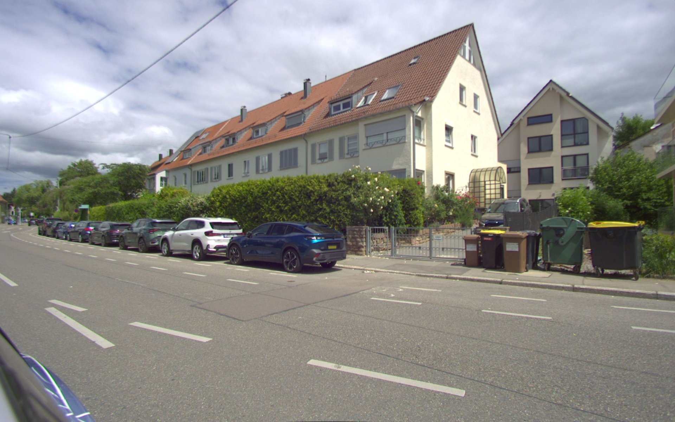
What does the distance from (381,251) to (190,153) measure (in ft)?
114

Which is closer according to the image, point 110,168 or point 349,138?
point 349,138

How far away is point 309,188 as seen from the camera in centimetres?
1494

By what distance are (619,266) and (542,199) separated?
2517cm

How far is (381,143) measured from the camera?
66.2ft

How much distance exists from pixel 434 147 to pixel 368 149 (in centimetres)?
372

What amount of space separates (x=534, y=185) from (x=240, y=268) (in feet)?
94.2

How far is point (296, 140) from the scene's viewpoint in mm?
27632

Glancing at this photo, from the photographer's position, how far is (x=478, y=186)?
2421 cm

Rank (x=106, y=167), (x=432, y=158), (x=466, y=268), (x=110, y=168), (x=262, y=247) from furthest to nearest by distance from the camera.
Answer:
(x=106, y=167) → (x=110, y=168) → (x=432, y=158) → (x=262, y=247) → (x=466, y=268)

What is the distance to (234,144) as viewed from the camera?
116ft

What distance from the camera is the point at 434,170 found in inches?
774

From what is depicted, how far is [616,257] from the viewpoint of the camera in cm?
830

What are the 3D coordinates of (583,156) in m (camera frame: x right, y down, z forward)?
(21.16, -4.36, 29.56)

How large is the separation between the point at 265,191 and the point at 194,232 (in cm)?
410

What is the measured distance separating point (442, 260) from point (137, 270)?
975cm

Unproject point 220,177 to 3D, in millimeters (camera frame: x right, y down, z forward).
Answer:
(-11363, -3182, 35635)

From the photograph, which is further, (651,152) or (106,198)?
(106,198)

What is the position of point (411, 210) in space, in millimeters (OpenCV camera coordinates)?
(3659, 7, 16161)

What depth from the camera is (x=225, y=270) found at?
11.1 metres

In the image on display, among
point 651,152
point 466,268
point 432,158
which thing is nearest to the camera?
point 466,268

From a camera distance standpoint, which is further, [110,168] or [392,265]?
[110,168]

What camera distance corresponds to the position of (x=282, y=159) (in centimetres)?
2871
